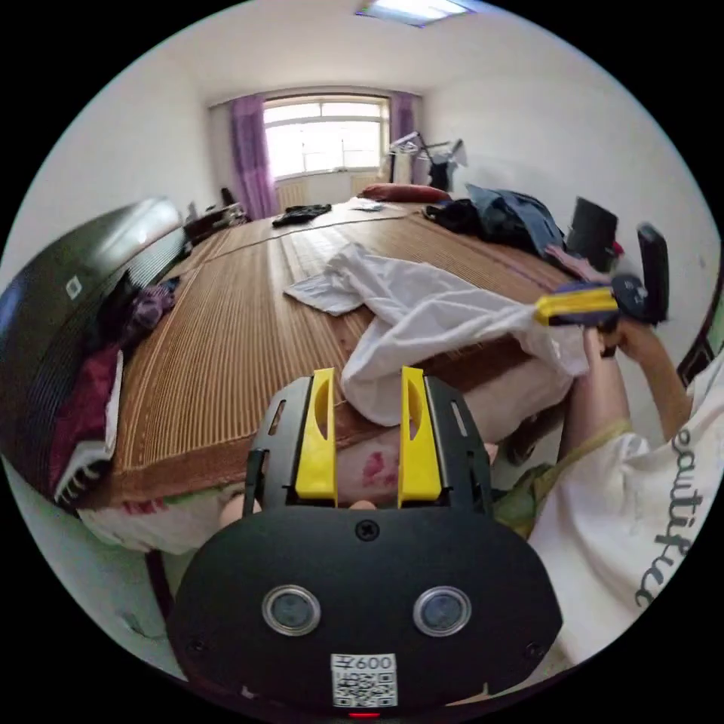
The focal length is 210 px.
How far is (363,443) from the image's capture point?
12.31 inches

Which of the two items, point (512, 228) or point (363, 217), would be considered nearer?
point (512, 228)

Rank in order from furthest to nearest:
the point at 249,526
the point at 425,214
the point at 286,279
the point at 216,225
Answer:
the point at 216,225
the point at 425,214
the point at 286,279
the point at 249,526

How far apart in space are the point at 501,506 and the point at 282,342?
27.61 inches

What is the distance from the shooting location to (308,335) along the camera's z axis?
48.0 cm

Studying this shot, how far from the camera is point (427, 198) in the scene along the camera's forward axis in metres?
1.603

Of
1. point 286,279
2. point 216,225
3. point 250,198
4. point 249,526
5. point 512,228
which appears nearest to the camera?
point 249,526

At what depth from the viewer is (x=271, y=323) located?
0.520 m

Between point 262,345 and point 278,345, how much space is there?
0.150 ft

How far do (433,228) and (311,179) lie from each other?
4293 mm

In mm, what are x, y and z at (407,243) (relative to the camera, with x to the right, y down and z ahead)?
(190, -575, 870)

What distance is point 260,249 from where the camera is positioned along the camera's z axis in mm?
951

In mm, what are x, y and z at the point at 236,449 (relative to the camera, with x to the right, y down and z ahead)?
(-215, 133, 301)

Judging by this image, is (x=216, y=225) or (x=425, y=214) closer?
(x=425, y=214)

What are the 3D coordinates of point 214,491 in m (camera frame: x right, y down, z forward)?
(-0.243, 0.196, 0.258)

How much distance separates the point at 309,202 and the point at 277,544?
17.275 feet

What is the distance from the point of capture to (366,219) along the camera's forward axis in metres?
1.188

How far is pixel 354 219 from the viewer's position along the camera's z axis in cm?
120.1

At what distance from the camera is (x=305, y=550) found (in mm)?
41

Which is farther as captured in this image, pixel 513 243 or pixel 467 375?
pixel 513 243

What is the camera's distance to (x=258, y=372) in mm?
413

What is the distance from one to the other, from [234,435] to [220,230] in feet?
8.465

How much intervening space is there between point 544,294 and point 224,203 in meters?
5.250
